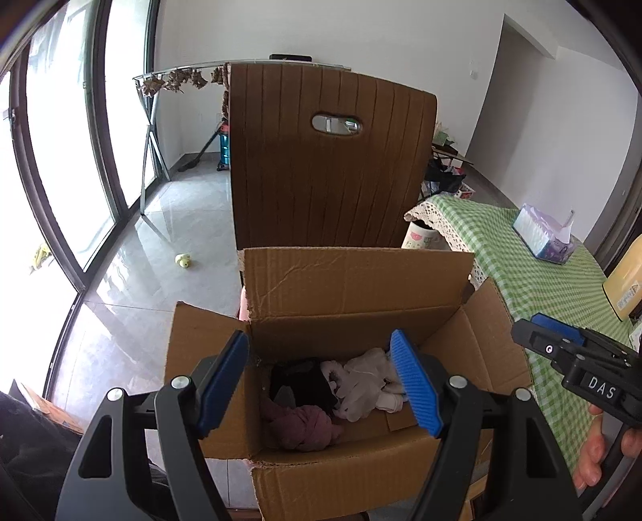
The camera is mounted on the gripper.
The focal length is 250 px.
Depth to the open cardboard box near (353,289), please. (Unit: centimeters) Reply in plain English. About 28.0 cm.
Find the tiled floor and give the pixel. (161,241)
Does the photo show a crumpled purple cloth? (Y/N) Y.
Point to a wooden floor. This image doesn't seem to have a wooden floor in it.
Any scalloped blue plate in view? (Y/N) N.
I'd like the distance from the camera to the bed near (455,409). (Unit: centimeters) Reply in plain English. This photo doesn't show any bed.
